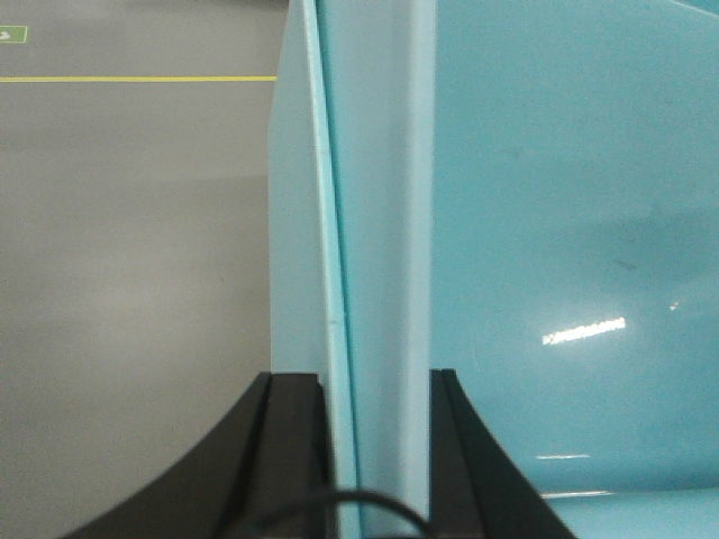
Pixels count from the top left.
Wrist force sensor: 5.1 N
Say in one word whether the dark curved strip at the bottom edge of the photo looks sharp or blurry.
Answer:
Blurry
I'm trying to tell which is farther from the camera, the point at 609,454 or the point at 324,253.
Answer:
The point at 609,454
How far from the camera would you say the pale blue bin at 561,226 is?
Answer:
22.3 cm
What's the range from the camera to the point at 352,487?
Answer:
9.2 cm
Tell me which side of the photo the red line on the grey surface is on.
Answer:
The line on the grey surface is yellow, not red, and it is at the upper left.
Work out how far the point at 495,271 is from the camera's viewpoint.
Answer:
21.9 cm
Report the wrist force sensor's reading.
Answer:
5.1 N
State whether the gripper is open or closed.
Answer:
The gripper is closed on the wall of the light blue plastic object.
